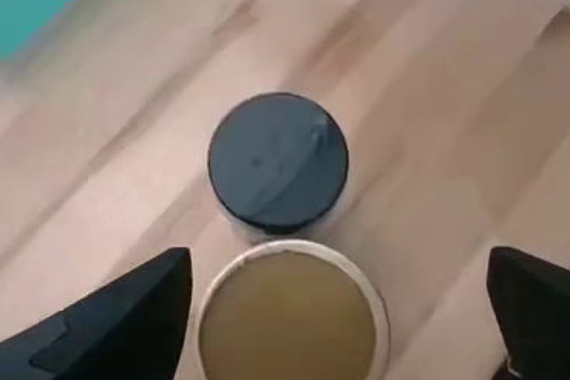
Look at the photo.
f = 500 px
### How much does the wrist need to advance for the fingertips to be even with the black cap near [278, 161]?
0.053 m.

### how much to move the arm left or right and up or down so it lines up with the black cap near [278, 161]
Shift 0.014 m left and 0.009 m up.

